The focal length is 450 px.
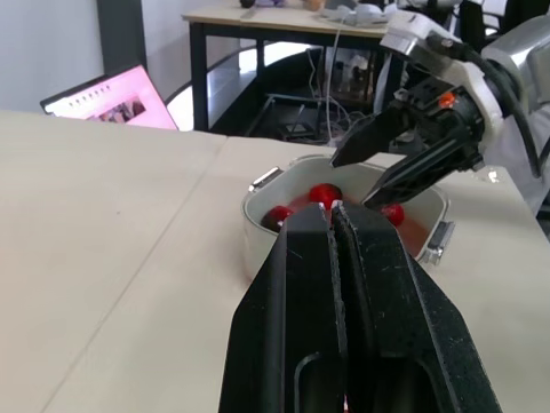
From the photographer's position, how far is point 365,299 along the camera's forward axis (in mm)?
64

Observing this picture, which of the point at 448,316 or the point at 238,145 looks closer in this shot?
the point at 448,316

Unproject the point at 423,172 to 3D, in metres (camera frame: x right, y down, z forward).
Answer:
(0.097, -0.022, 0.288)

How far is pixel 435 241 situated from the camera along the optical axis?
1.016 feet

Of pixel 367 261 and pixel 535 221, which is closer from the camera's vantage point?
pixel 367 261

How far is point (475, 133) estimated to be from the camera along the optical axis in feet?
0.921

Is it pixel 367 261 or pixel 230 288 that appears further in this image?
pixel 230 288

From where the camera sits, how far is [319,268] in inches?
2.75

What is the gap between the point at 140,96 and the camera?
1.002 m

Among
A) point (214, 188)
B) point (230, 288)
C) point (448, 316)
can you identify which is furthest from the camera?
point (214, 188)

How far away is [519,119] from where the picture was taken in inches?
11.05

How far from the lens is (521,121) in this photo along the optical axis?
0.919 ft

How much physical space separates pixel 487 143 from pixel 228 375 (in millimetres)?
272

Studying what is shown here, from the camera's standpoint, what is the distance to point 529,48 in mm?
306

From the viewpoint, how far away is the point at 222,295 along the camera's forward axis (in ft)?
1.243

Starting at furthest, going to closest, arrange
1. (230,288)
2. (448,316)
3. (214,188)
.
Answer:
(214,188) → (230,288) → (448,316)

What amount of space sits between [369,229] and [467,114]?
0.237 metres

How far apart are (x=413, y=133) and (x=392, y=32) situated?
74mm

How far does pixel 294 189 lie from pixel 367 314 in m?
0.351

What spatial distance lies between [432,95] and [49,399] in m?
0.317

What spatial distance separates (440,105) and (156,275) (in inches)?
10.63

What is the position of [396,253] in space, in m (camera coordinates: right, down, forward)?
(0.019, 0.007, 0.071)

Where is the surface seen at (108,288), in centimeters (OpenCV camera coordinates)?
(-13.8, 6.8, 38.2)
